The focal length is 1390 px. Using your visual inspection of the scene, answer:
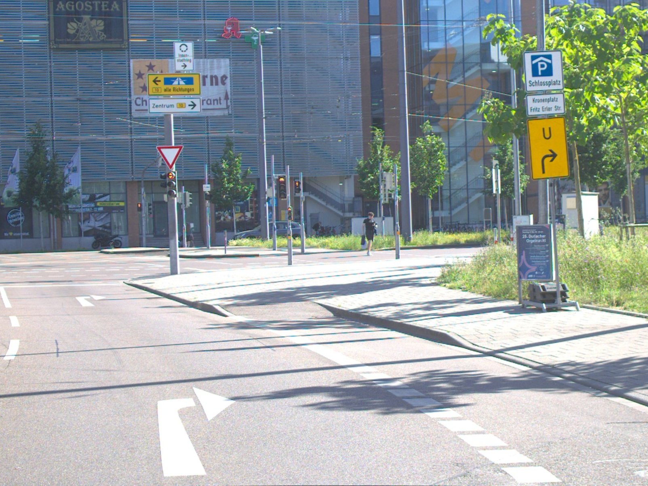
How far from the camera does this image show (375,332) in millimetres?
19794

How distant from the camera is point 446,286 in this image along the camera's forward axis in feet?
90.2

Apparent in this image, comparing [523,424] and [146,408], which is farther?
[146,408]

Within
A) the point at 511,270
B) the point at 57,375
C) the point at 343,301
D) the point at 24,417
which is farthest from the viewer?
the point at 511,270

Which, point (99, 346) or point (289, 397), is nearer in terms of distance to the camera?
point (289, 397)

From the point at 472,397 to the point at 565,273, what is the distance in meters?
9.63

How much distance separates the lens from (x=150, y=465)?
8838 millimetres

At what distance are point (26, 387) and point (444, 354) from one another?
5.15 m

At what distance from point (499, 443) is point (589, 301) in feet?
39.7

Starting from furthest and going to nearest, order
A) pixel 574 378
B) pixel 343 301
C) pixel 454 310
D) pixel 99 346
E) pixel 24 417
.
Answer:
pixel 343 301 → pixel 454 310 → pixel 99 346 → pixel 574 378 → pixel 24 417

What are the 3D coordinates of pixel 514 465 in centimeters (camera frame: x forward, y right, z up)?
(868, 119, -138)

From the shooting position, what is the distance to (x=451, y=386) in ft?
42.6

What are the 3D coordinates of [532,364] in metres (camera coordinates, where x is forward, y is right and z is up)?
(14.75, 2.22, -1.29)

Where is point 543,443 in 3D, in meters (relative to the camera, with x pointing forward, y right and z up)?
(9.57, 1.52, -1.38)

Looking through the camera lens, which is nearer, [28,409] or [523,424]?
[523,424]

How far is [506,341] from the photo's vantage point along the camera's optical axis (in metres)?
17.3

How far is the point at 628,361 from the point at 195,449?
21.0 ft

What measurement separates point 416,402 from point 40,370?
4997 mm

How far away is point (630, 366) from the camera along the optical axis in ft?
45.7

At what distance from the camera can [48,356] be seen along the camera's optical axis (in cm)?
1651

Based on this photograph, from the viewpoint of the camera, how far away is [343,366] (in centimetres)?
1497

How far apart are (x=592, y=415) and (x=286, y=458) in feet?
9.43

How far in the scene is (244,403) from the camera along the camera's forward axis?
38.8 feet
